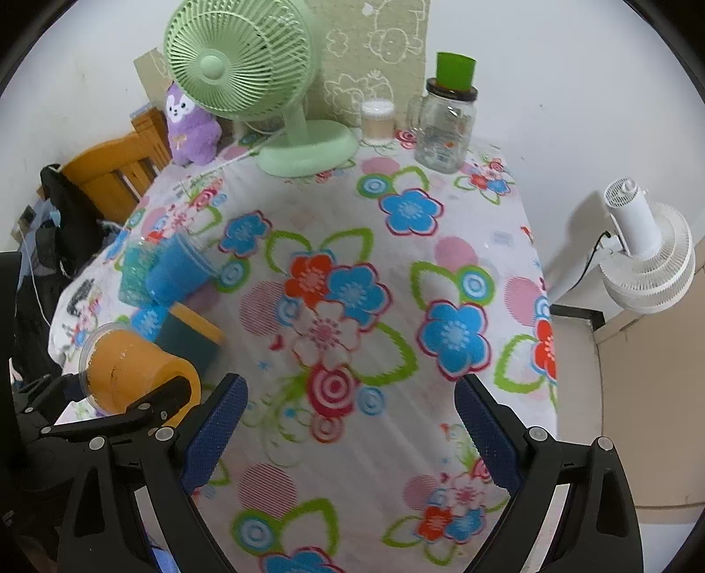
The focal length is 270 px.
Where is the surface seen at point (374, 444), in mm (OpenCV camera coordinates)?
(21, 126, 217)

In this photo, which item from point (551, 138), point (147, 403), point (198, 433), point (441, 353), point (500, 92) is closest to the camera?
point (198, 433)

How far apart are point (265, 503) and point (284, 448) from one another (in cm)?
6.2

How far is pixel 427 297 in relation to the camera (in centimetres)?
27.8

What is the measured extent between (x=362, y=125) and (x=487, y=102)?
241mm

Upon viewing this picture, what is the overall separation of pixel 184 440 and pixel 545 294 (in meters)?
0.360

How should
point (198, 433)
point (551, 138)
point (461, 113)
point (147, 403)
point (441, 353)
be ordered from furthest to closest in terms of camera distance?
point (551, 138) → point (461, 113) → point (441, 353) → point (147, 403) → point (198, 433)

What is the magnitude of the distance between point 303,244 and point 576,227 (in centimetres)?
72.8

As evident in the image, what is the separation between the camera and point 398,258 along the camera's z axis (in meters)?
0.302

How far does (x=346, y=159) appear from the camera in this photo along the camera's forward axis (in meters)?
0.392

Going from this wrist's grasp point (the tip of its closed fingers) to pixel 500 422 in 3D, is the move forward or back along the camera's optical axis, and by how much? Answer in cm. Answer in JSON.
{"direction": "back", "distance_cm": 5.4}

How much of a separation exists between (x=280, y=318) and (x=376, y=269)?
0.117 m

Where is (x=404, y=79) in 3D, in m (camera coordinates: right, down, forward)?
(0.095, -0.386, 0.349)

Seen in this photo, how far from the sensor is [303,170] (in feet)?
1.248

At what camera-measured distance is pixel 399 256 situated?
0.303 metres

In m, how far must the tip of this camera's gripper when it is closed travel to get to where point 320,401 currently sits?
0.125

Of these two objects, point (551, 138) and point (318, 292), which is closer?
point (318, 292)

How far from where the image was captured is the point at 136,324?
287 millimetres

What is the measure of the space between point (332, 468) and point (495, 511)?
0.544 feet

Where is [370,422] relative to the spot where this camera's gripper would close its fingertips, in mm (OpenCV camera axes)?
(17, 72, 97)

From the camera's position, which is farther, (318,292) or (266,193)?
(266,193)

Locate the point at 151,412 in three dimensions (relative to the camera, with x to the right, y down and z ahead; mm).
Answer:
(-96, 54, 98)

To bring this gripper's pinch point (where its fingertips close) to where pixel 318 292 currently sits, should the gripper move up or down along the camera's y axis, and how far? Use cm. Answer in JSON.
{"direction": "up", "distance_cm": 4.6}

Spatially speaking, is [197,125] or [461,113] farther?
[197,125]

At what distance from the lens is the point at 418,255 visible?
30.2cm

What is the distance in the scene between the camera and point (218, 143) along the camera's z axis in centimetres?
47.5

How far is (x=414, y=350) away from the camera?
25.3 cm
